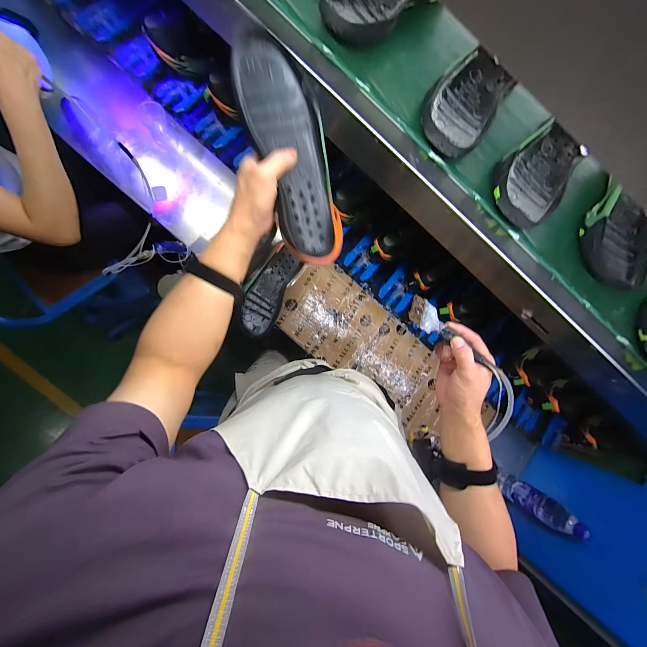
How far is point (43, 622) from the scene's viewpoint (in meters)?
0.125

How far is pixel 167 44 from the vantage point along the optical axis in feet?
2.374

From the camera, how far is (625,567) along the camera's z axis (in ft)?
2.297

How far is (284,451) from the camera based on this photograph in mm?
250

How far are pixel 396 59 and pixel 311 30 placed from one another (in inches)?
5.40

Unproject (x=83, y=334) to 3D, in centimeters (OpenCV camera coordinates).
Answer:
(-108.9, 4.8, 125.6)

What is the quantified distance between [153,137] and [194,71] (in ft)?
0.782

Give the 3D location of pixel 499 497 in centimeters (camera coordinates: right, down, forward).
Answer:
(25.3, 24.9, 39.8)

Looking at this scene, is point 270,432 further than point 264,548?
Yes

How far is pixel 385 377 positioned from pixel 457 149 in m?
0.574

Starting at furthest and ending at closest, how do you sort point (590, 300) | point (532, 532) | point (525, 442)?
point (525, 442) > point (532, 532) > point (590, 300)

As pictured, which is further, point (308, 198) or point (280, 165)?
point (308, 198)

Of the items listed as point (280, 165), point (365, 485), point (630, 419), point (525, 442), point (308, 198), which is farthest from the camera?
point (525, 442)

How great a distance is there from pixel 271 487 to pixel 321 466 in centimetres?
4.3

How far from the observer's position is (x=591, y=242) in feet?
1.465

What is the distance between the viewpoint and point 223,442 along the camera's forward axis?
0.252m

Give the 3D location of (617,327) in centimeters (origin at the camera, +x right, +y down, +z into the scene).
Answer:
(49.3, 0.6, 46.5)

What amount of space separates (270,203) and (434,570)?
422 mm

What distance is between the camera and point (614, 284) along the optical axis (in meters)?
0.442

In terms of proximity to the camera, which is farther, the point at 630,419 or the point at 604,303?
the point at 630,419

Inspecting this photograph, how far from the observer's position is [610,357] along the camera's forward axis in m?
0.444

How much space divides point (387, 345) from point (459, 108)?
0.553 m

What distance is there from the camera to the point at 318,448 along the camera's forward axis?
248 mm
